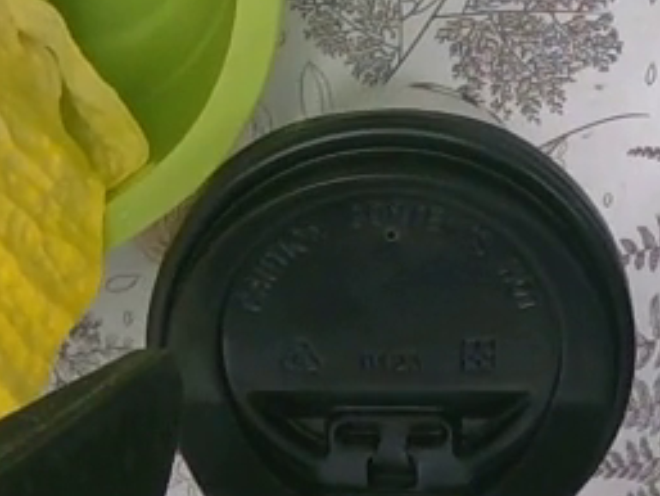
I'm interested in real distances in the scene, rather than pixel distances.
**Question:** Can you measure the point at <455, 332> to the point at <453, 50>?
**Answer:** 12 cm

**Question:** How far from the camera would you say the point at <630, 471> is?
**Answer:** 31 cm

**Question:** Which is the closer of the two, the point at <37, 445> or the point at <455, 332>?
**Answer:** the point at <37, 445>

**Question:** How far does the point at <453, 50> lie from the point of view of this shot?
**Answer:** 27 cm

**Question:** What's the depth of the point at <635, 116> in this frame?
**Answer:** 27 cm

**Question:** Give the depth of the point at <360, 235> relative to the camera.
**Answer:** 17 cm

